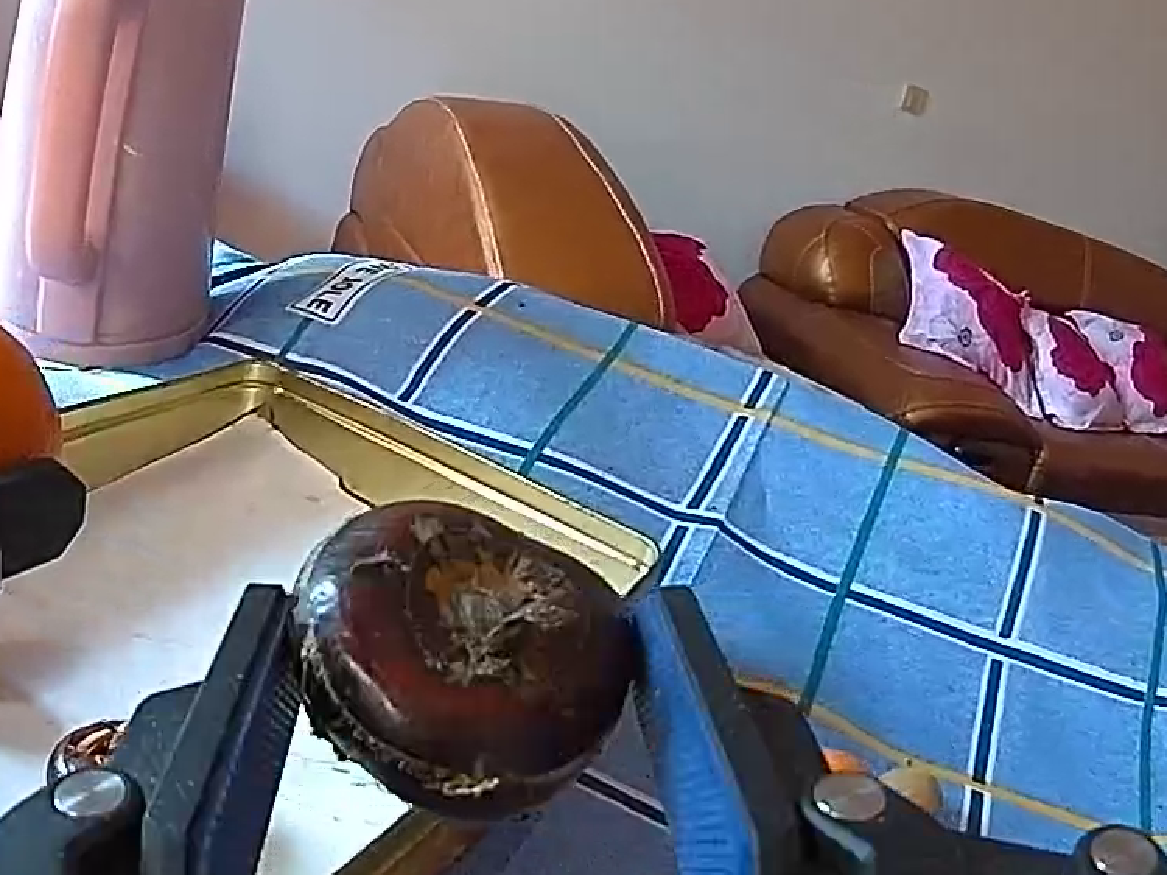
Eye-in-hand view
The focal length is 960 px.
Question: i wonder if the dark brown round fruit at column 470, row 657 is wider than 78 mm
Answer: no

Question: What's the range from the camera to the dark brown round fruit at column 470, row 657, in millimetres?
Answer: 101 mm

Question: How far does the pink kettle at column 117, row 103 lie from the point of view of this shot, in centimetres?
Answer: 42.4 cm

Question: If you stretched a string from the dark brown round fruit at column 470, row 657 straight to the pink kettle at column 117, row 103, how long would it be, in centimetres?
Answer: 39.5 cm

